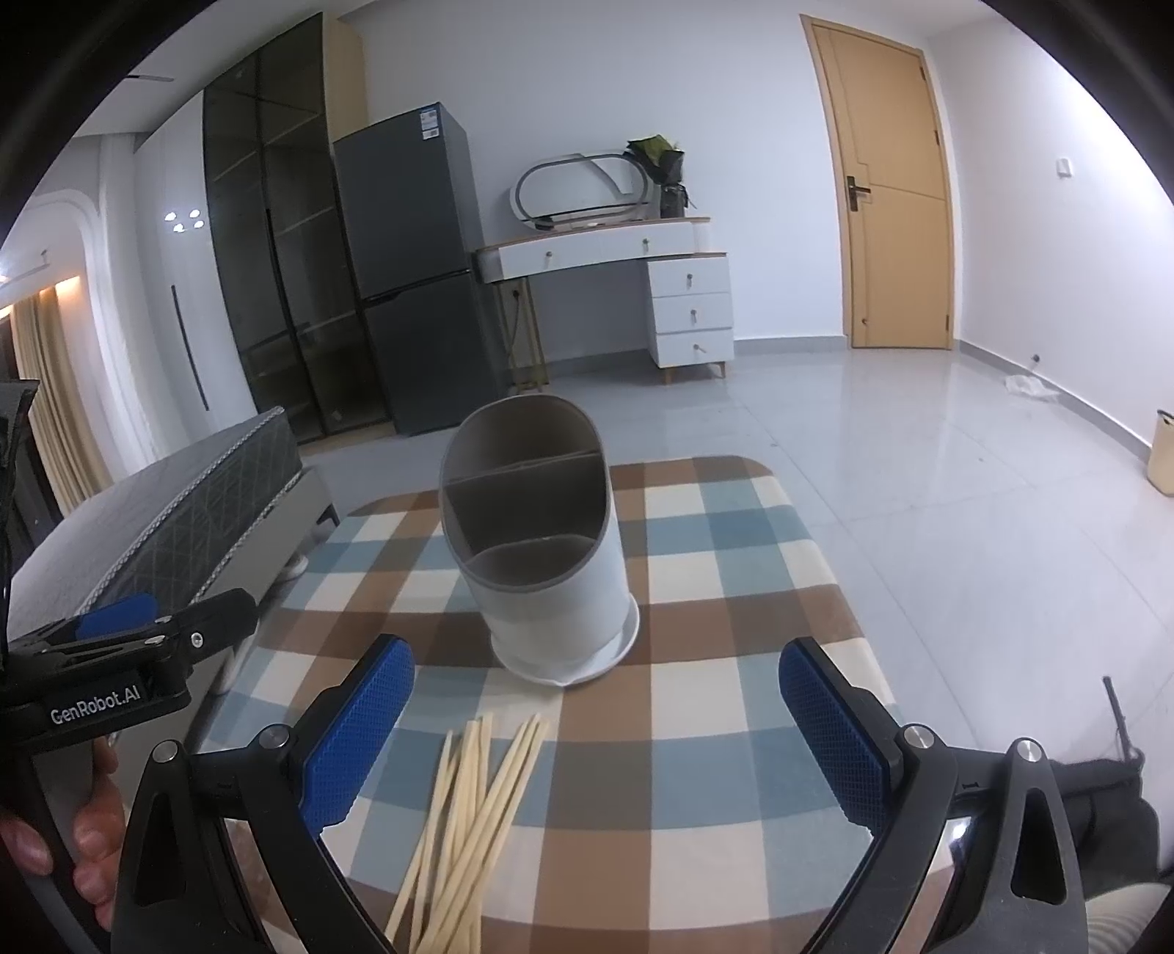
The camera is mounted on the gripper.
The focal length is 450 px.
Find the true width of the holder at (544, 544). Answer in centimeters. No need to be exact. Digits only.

10

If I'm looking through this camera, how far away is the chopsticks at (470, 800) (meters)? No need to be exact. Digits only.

0.23

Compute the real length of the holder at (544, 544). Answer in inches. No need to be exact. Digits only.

8

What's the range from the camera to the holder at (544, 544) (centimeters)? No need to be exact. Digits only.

27

